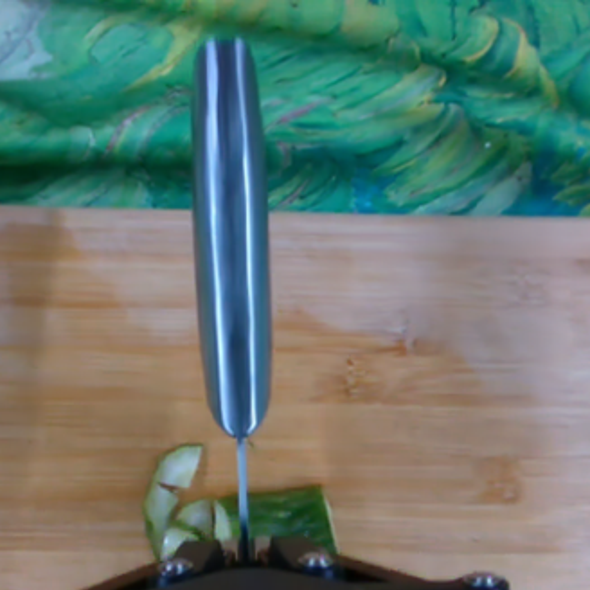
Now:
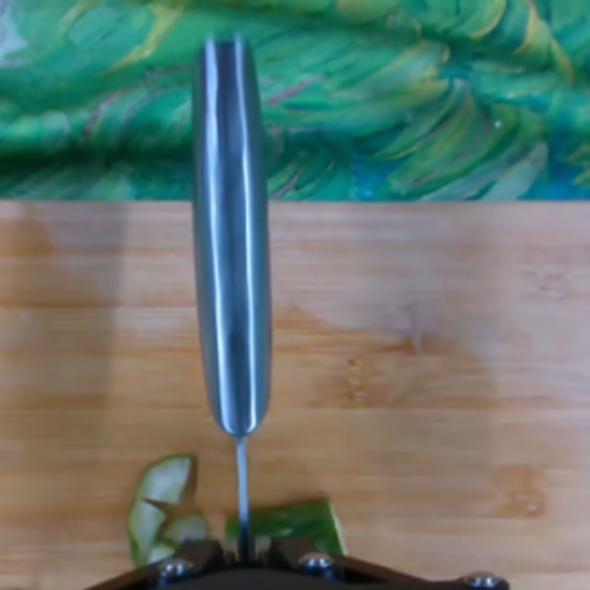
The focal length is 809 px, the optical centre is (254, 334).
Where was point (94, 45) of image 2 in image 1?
[116, 62]
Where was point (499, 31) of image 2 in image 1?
[491, 56]
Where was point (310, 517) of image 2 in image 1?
[305, 501]
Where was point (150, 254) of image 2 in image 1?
[167, 259]
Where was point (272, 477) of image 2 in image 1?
[274, 465]
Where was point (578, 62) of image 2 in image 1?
[562, 87]
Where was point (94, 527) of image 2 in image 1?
[112, 509]
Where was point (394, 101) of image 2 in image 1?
[394, 121]
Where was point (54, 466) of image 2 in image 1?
[77, 453]
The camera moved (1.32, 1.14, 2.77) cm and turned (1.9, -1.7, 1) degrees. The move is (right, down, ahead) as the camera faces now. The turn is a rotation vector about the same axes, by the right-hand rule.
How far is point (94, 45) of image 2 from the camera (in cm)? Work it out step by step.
In image 1: (116, 62)
Lens distortion: small
Corrected for the turn = (116, 62) rotated by (-1.9, 1.7, -1) degrees = (137, 95)
Shift in y = 95 - 45 = 50 px
Pixels from centre = 95 - 334 = -239 px
Depth = (focal length * move down - pixels from centre * move ahead) / shift = (809 * 1.14 - (-239) * 2.77) / 50 = (922.26 - (-662.03)) / 50 = 1584.29 / 50 = 31.7 cm
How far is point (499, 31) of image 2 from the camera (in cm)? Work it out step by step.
In image 1: (491, 56)
Lens distortion: small
Corrected for the turn = (491, 56) rotated by (-1.9, 1.7, -1) degrees = (510, 79)
Shift in y = 79 - 31 = 48 px
Pixels from centre = 79 - 334 = -255 px
Depth = (focal length * move down - pixels from centre * move ahead) / shift = (809 * 1.14 - (-255) * 2.77) / 48 = (922.26 - (-706.35)) / 48 = 1628.61 / 48 = 33.9 cm
